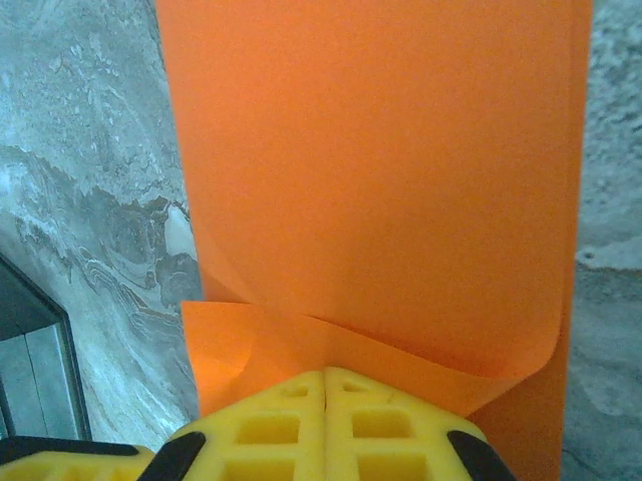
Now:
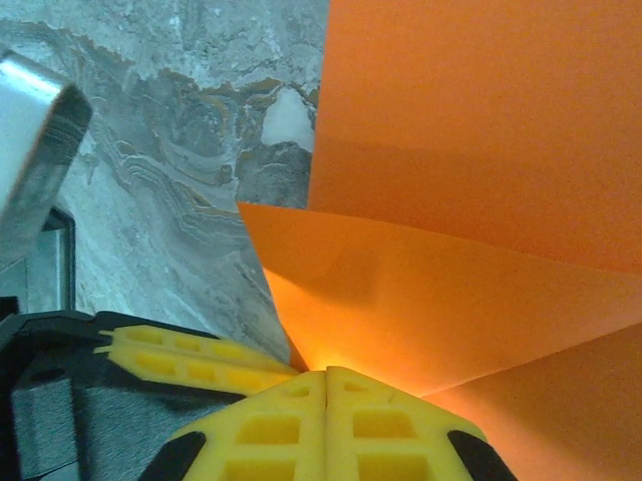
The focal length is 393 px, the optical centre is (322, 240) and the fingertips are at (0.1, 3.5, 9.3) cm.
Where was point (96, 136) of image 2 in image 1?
[66, 242]
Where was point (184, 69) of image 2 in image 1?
[107, 187]
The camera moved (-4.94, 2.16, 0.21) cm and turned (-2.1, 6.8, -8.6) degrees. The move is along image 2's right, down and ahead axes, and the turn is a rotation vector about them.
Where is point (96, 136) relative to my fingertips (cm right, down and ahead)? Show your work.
Match in image 1: (66, 242)
Lens distortion: small
With the camera's turn undone = (66, 242) rotated by (2.1, -6.8, 8.6) degrees = (-3, 182)
Disparity in x = -3 − 96 = -99 px
Pixels from centre = -3 − 322 = -325 px
Depth = (focal length × move right − pixels from centre × move ahead) ÷ disparity = (393 × (-4.94) − (-325) × 0.21) ÷ (-99) = (-1941.42 − (-68.25)) ÷ (-99) = -1873.17 ÷ (-99) = 18.9 cm
Right of the camera ≈ -11.0 cm
Down from the camera ≈ -5.1 cm
Offset = (right, down, depth) − fingertips = (-11.0, -5.1, 18.9) − (0.1, 3.5, 9.3) = (-11.1, -8.6, 9.6) cm
Between the fingers? no
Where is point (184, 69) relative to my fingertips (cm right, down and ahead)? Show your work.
Match in image 1: (107, 187)
Lens distortion: small
With the camera's turn undone = (107, 187) rotated by (2.1, -6.8, 8.6) degrees = (53, 130)
Disparity in x = 53 − 184 = -131 px
Pixels from centre = 53 − 322 = -269 px
Depth = (focal length × move right − pixels from centre × move ahead) ÷ disparity = (393 × (-4.94) − (-269) × 0.21) ÷ (-131) = (-1941.42 − (-56.49)) ÷ (-131) = -1884.93 ÷ (-131) = 14.4 cm
Right of the camera = (x − centre x) × depth ÷ focal length = (184 − 322) × 14.4 ÷ 393 = -5.1 cm
Down from the camera = (y − centre y) × depth ÷ focal length = (69 − 240) × 14.4 ÷ 393 = -6.3 cm
Offset = (right, down, depth) − fingertips = (-5.1, -6.3, 14.4) − (0.1, 3.5, 9.3) = (-5.2, -9.8, 5.1) cm
Between the fingers? no
